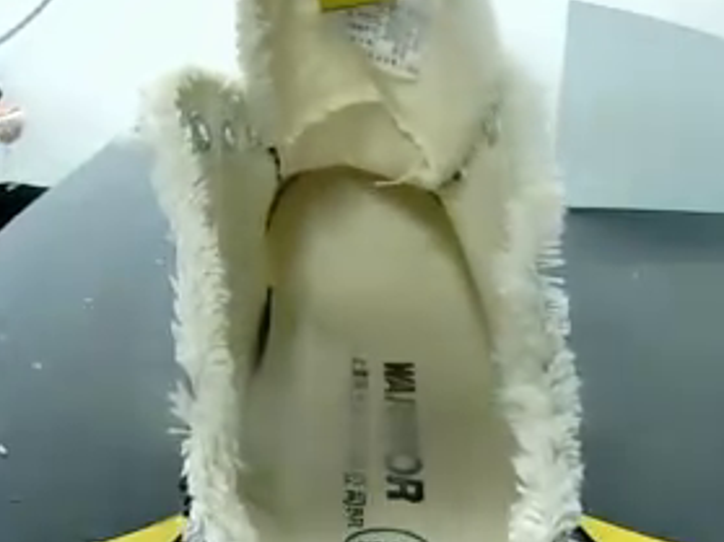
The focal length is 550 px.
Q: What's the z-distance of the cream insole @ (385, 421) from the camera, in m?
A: 0.125 m.
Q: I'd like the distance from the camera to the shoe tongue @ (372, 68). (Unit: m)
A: 0.154 m.
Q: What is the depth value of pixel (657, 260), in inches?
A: 11.1 in.
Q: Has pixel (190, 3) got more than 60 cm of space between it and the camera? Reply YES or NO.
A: YES.
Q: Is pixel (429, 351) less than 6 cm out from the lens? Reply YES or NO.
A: NO.
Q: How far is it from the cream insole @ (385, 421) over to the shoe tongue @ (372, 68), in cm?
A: 9.9 cm.
